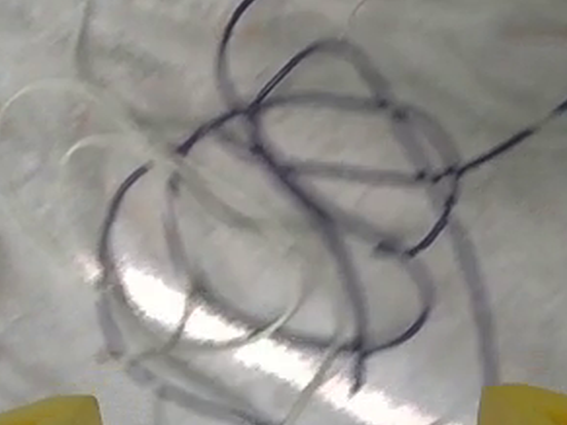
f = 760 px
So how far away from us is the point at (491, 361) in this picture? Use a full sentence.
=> The estimated depth of the point at (491, 361) from the camera is 18.8 centimetres.
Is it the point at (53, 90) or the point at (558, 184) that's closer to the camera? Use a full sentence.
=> Comparing the point at (53, 90) and the point at (558, 184), the smaller distance from the camera belongs to the point at (558, 184).
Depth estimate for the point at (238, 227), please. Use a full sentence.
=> The range from the camera to the point at (238, 227) is 20.5 centimetres.
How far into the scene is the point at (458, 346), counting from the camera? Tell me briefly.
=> The camera depth at the point at (458, 346) is 19.0 centimetres.
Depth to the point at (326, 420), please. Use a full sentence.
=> From where the picture was taken, the point at (326, 420) is about 20.4 centimetres away.
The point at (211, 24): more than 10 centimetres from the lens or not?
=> Yes
